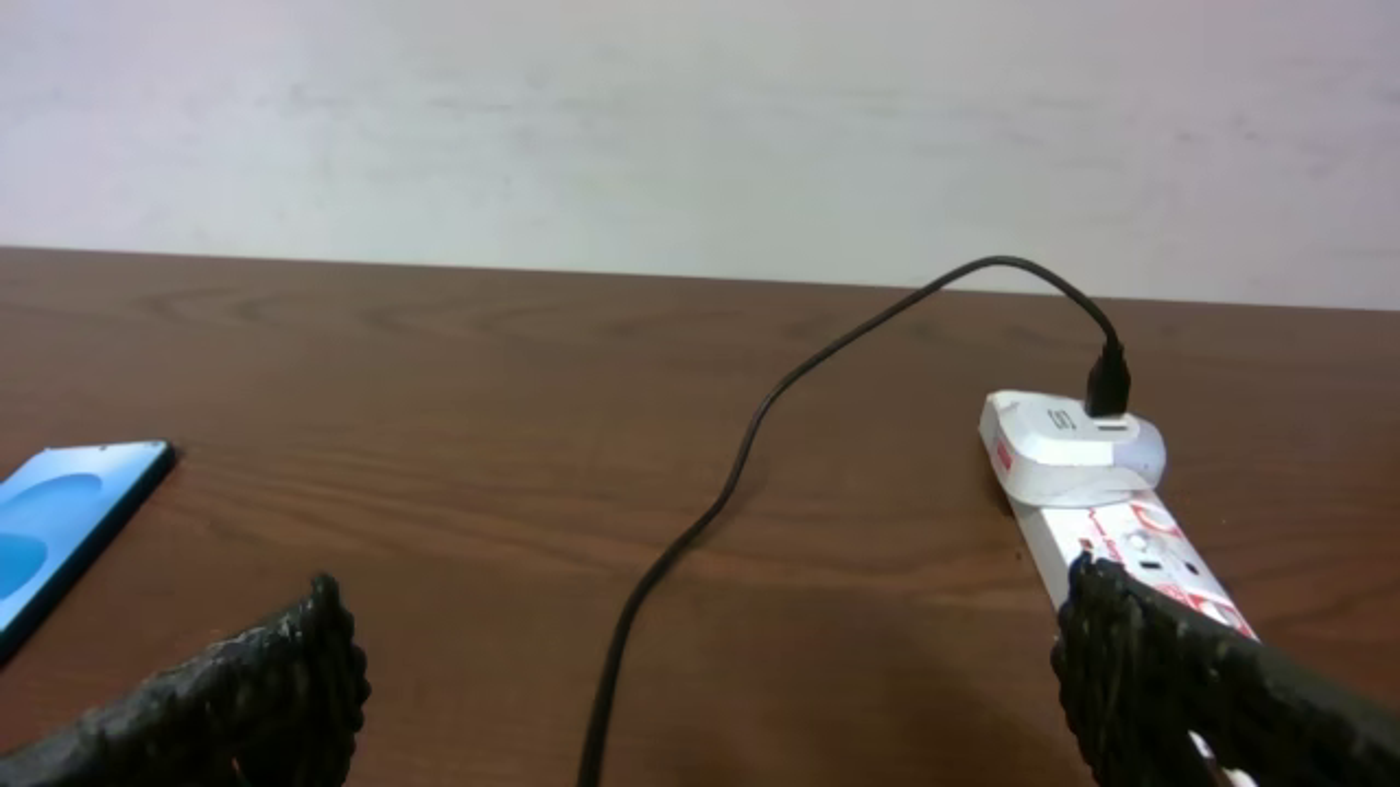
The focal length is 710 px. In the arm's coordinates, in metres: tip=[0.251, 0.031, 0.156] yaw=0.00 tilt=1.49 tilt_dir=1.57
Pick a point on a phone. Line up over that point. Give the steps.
Phone: pixel (75, 492)
Where the gripper would land: below the image
Offset right in the image: about -0.321 m
Offset up in the image: about 0.220 m
Image right, in the arm's axes = (cos(yaw), sin(yaw)) = (cos(0.00), sin(0.00)) = (1.000, 0.000)
Image up, in the arm's axes = (-sin(yaw), cos(yaw)) = (0.000, 1.000)
Move = offset right * image right + offset up * image up = -0.321 * (1.000, 0.000) + 0.220 * (0.000, 1.000) = (-0.321, 0.220) m
Target = tip + move = (0.251, 0.031) + (-0.321, 0.220) = (-0.070, 0.251) m
Length of the move = sqrt((-0.321)^2 + 0.220^2) = 0.389 m
Lined up to begin with (within 0.02 m)? 0.389 >= 0.02, so no
